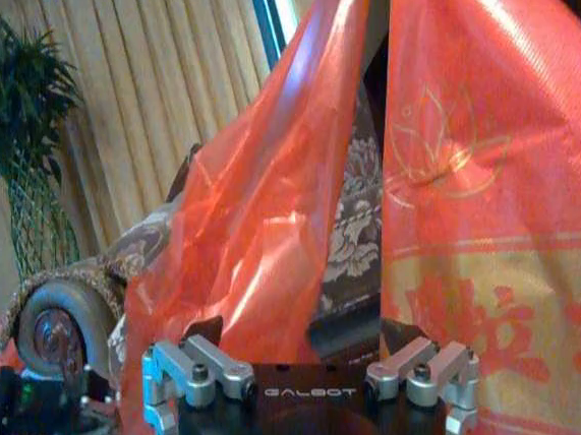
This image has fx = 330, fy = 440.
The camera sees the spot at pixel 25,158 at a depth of 181.0 centimetres.
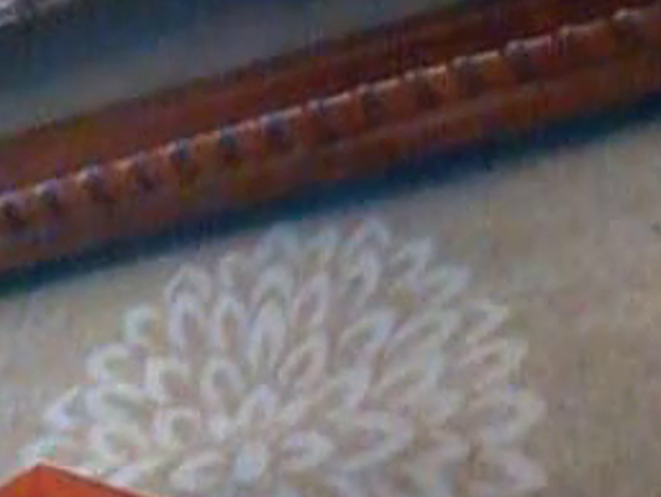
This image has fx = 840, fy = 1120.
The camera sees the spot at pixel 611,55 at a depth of 63.6 centimetres.
